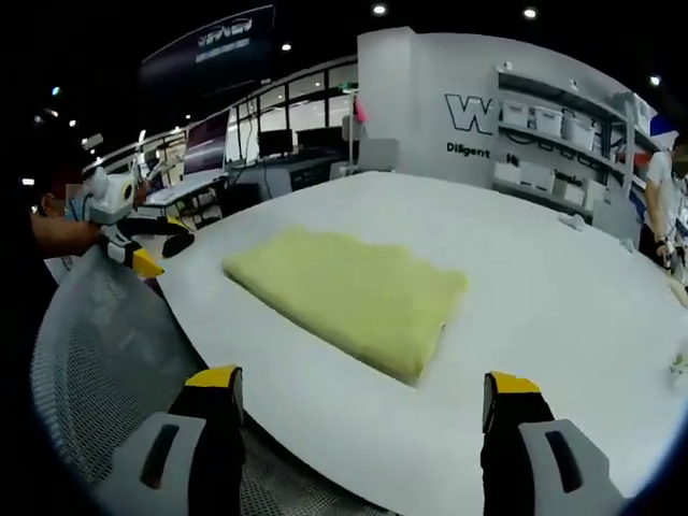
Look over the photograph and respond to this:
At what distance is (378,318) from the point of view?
25.6 centimetres

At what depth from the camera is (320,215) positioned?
1.875 ft

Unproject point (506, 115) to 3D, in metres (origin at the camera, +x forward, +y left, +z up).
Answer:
(1.358, -1.367, 1.390)

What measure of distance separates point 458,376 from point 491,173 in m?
2.16

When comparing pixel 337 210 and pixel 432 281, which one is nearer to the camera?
pixel 432 281

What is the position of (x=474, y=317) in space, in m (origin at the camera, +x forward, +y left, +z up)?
(0.249, -0.147, -0.061)

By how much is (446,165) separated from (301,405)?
2.84 metres

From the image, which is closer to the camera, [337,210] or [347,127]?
[337,210]

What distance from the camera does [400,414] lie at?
6.21 inches

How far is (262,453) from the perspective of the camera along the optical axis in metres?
0.13

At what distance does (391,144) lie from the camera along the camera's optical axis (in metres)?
2.25

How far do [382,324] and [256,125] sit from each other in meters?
5.67

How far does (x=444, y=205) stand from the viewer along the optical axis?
0.65m

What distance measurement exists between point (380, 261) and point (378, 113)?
2.67 m

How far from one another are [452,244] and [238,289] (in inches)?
15.39

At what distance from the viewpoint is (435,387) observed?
6.97 inches

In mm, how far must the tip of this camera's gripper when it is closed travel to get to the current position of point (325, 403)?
82

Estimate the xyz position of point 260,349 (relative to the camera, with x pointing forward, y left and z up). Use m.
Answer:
(0.217, 0.102, -0.087)

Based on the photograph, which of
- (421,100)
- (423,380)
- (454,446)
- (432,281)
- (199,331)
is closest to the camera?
(454,446)

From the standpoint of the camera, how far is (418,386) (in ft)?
0.59

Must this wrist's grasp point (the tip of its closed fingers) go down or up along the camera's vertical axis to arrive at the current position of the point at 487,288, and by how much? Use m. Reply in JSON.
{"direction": "up", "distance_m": 0.026}

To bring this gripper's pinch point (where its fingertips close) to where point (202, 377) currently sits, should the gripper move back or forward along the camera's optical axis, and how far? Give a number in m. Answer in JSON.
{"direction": "back", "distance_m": 0.049}

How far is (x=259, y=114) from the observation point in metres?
3.95

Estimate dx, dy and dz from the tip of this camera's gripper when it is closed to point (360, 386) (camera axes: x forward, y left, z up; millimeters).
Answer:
(56, 7, -50)

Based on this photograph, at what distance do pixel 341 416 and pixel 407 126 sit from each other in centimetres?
279.4

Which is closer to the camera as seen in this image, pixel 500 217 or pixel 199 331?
pixel 199 331

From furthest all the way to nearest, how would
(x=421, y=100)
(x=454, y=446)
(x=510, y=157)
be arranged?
(x=421, y=100)
(x=510, y=157)
(x=454, y=446)
